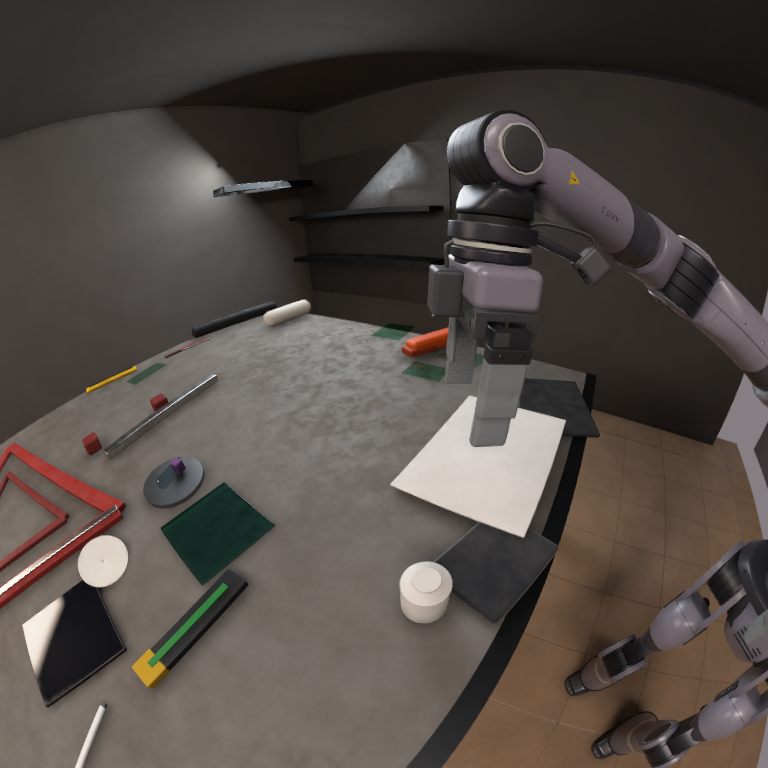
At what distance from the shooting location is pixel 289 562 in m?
0.539

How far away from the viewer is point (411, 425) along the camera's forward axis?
0.892m

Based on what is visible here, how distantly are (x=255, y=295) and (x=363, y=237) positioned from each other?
1.087m

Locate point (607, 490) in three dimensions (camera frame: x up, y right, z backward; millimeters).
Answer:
(-586, 1230, -1488)

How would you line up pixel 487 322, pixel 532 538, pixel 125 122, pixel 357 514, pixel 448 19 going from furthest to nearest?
1. pixel 125 122
2. pixel 448 19
3. pixel 357 514
4. pixel 532 538
5. pixel 487 322

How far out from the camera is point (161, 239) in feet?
6.277

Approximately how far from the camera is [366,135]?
2.190 meters

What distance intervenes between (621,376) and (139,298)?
346.6 cm

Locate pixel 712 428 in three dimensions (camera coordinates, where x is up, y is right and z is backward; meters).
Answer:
(-0.319, 2.356, -1.551)

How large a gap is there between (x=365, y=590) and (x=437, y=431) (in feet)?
1.535

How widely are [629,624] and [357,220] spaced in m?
3.209

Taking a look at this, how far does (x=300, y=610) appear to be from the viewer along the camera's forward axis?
0.454 m

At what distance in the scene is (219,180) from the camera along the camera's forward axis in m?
2.115

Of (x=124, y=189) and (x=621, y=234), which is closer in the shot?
(x=621, y=234)

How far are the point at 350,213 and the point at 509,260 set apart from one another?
2510 mm

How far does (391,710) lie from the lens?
0.304m

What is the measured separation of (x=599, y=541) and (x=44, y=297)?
3.464 metres

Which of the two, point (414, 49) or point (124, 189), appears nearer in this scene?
point (414, 49)

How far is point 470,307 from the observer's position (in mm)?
219

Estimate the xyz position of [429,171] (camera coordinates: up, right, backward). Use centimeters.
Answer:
(153.8, 32.9, -206.6)

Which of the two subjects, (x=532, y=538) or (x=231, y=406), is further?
(x=231, y=406)

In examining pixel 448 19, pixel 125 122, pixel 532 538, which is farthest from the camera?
pixel 125 122

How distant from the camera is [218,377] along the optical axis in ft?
3.986
